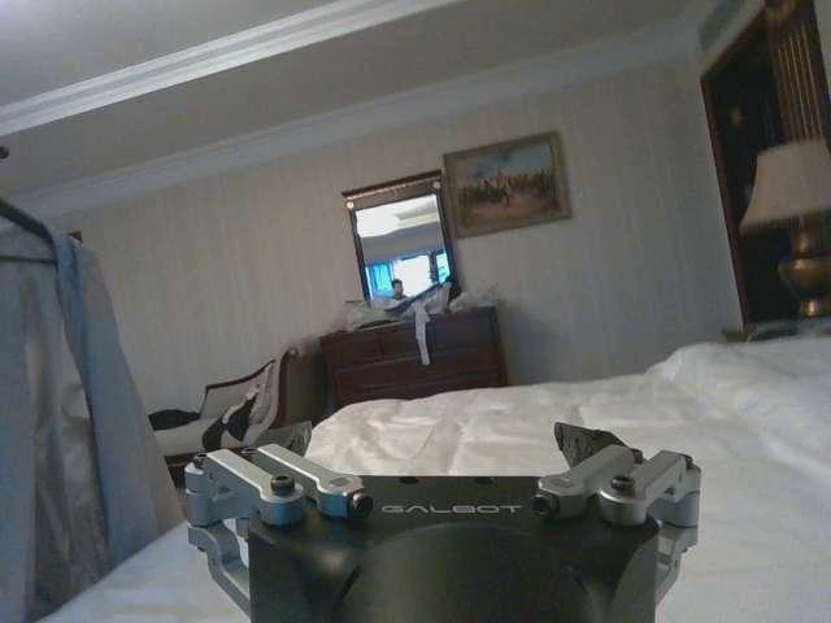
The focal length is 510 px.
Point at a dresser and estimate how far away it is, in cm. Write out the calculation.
Position in the image: (373, 362)
Endpoints: (328, 372), (500, 346)
Apparent size = sqrt((500 - 328)**2 + (372 - 346)**2) = 174 px
True size ~ 114.8 cm
Depth = focal length * true size / apparent size = 510 * 114.8 / 174 = 336.5 cm
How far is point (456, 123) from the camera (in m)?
3.659
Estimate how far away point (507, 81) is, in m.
3.575
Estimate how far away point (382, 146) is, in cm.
377.5
